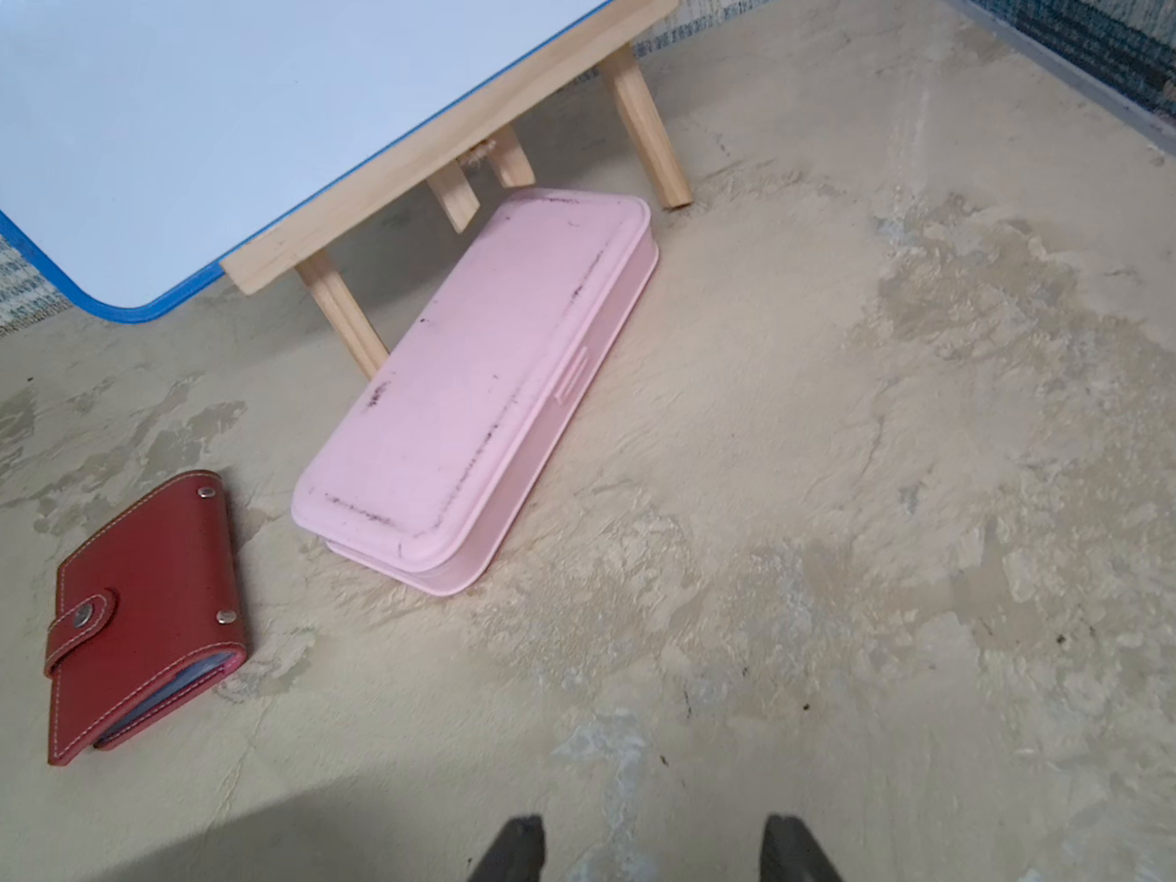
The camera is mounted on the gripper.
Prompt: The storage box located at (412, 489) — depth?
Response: Approximately 9.1 inches.

